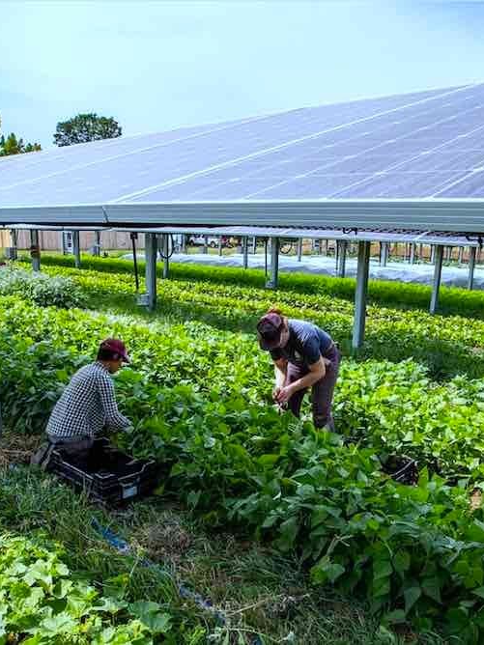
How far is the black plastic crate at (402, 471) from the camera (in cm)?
438.7
